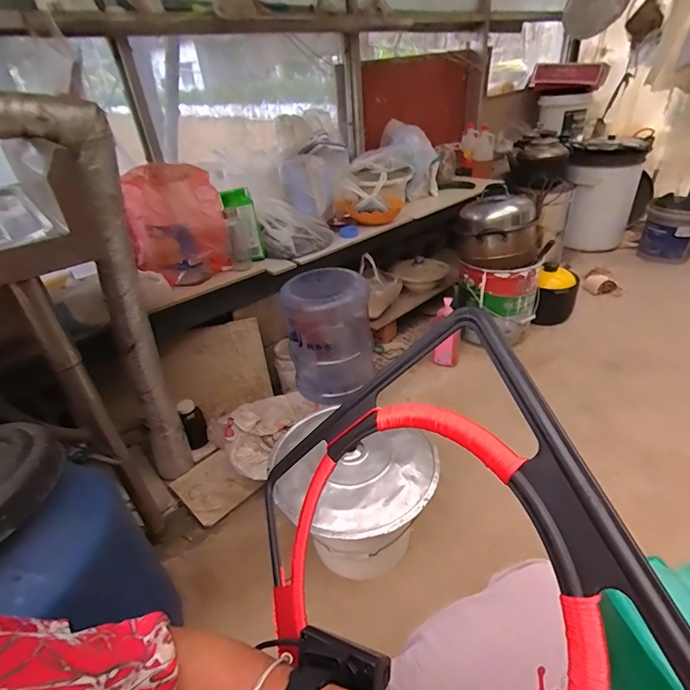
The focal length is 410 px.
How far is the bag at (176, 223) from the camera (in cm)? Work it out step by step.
Edge pixels: (165, 162), (190, 285)
Actual size ~ 32.7 cm
Apparent size = sqrt((190 - 165)**2 + (285 - 162)**2) = 126 px
Depth = focal length * actual size / apparent size = 410 * 32.7 / 126 = 106.4 cm
